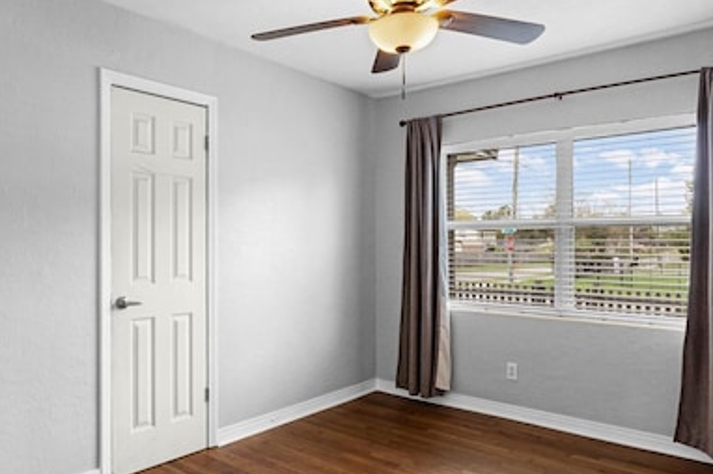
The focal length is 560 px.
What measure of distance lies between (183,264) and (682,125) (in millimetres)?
3146

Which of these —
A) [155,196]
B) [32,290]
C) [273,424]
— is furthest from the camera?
[273,424]

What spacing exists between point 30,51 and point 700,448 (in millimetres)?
4168

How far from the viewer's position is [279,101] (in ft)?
13.1

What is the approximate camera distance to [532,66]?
4109mm

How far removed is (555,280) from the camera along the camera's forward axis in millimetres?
4119

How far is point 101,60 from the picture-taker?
2.88 m

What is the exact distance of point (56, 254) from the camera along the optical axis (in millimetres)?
2683

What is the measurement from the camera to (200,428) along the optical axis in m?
3.42

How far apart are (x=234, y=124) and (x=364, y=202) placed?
153 cm

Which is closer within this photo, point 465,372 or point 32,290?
point 32,290

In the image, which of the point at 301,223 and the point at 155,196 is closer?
the point at 155,196

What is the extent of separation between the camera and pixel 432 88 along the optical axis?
15.0 ft

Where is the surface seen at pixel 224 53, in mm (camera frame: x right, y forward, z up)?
(-860, 3586, 1189)

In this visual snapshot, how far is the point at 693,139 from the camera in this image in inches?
142

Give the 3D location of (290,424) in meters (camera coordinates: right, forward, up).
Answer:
(-0.48, 3.95, -1.33)

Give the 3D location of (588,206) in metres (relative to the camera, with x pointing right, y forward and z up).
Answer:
(1.55, 3.97, 0.21)

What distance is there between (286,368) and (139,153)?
186 centimetres

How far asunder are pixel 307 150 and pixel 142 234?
155cm

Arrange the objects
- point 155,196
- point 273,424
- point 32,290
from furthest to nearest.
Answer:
point 273,424 > point 155,196 > point 32,290

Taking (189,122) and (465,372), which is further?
(465,372)

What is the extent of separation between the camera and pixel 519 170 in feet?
14.0

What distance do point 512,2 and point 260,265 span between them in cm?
222
